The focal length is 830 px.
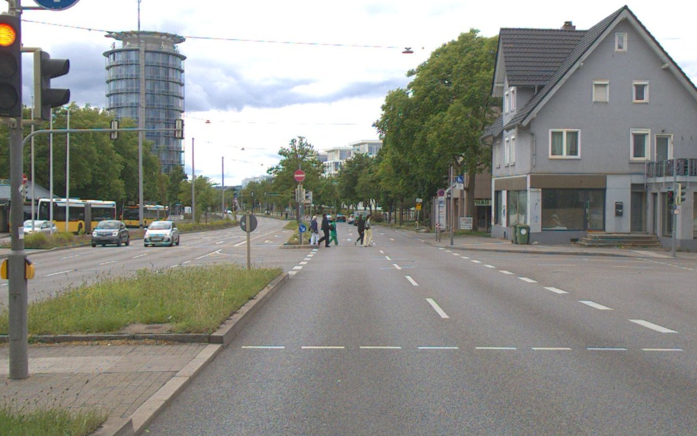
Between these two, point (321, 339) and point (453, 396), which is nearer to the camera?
point (453, 396)

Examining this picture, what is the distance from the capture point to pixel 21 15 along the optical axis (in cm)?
758

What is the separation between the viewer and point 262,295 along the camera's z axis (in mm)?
14391

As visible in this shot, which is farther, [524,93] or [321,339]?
[524,93]

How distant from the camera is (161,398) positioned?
6.84 metres

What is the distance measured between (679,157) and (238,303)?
37.1 meters

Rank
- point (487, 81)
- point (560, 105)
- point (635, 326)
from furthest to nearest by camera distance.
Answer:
1. point (487, 81)
2. point (560, 105)
3. point (635, 326)

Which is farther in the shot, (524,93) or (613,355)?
(524,93)

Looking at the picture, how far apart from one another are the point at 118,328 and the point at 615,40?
3873 centimetres

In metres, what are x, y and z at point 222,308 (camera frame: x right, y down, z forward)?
(-1.77, 1.21, 11.68)

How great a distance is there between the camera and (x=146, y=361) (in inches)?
338

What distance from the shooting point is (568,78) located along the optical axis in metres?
43.3

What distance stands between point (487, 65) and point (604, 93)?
1695cm

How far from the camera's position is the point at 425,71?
208ft

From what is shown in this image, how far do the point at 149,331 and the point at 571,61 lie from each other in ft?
127

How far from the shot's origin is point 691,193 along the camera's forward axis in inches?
1552

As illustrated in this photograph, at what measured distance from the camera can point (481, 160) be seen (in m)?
61.2

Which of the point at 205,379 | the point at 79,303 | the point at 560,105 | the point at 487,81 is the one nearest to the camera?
the point at 205,379

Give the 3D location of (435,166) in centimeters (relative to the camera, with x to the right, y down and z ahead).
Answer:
(727, -413, 6873)

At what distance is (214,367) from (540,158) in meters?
37.2

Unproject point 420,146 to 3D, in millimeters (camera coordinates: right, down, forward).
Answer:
(5343, -5044, 61125)

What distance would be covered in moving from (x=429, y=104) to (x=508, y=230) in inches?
569

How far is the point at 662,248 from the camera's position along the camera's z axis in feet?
134
